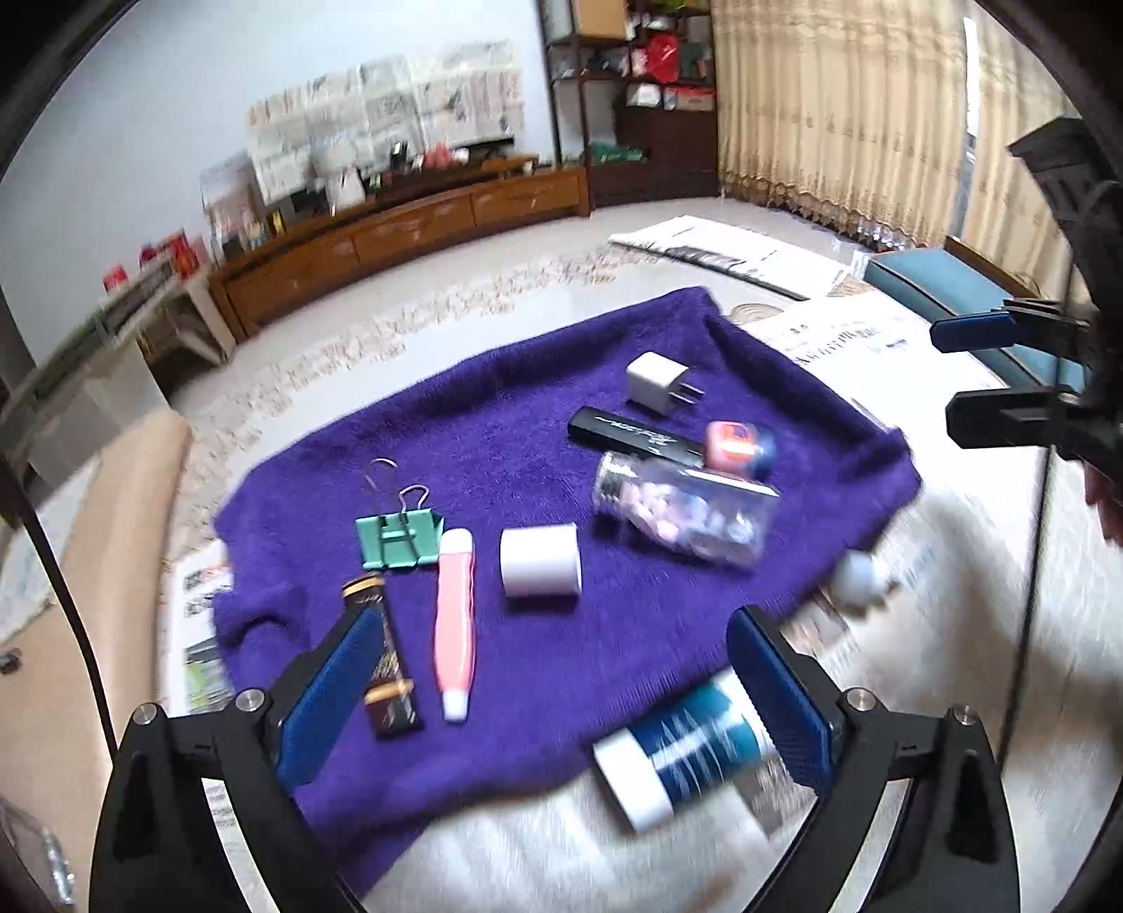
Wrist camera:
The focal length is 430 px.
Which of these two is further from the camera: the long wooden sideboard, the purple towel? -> long wooden sideboard
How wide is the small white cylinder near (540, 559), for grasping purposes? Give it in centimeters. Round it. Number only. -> 3
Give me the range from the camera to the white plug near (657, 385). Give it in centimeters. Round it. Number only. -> 24
